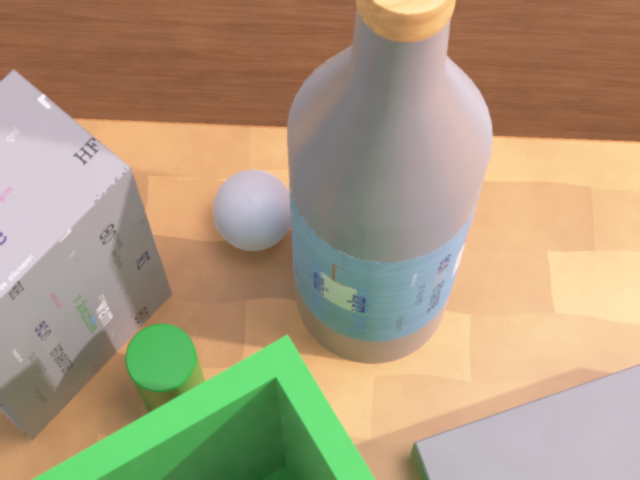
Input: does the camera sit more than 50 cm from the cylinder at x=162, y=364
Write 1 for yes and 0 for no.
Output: 1
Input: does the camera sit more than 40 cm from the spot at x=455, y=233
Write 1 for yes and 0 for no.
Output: 1
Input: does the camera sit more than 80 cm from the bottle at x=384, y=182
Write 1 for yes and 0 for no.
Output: 0
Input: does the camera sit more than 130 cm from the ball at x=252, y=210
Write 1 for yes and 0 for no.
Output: 0
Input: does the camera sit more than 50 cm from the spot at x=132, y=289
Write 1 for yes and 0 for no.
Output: 1
